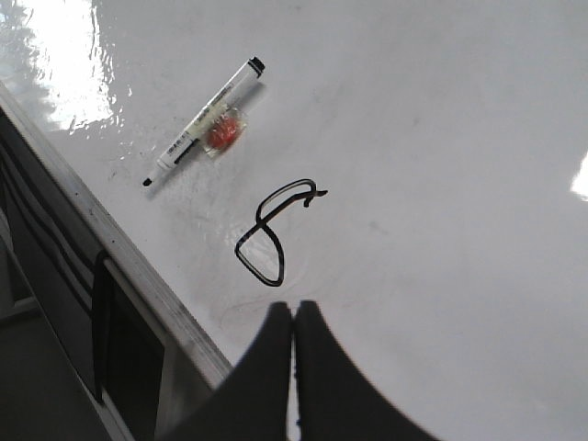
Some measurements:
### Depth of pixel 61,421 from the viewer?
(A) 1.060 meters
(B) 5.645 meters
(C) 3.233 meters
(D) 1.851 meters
(A) 1.060 meters

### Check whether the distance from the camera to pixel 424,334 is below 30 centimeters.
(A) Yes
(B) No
(A) Yes

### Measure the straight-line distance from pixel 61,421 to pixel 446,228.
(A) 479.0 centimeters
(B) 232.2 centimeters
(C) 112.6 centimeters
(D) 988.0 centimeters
(C) 112.6 centimeters

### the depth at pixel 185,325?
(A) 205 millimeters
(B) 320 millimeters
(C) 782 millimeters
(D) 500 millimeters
(B) 320 millimeters

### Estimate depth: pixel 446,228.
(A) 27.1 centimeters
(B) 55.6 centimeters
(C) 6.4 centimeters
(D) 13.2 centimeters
(A) 27.1 centimeters

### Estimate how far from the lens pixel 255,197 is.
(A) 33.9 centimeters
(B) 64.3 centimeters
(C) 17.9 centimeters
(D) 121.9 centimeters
(A) 33.9 centimeters

